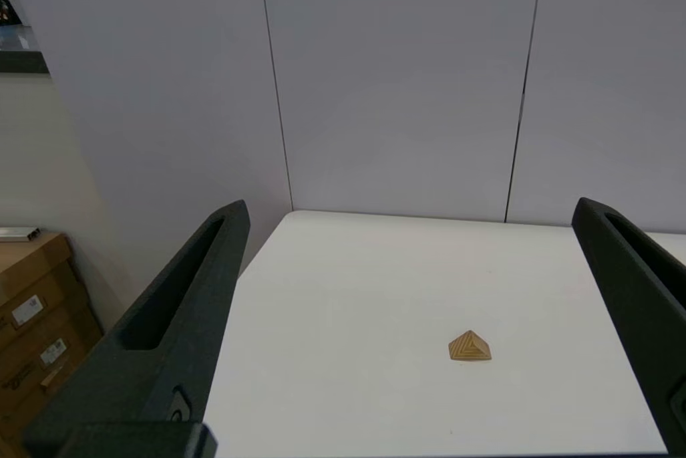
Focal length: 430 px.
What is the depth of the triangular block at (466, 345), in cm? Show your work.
True span ≈ 4.6 cm
Edges: (448, 346), (487, 344)
Apparent span = sqrt((487 - 448)^2 + (346 - 344)^2) = 39 px
Distance from the camera = focal length * true span / apparent span = 430 * 4.6 / 39 = 50.7 cm
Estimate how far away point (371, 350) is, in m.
0.514
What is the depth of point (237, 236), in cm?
11.3
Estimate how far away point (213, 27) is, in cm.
67.0
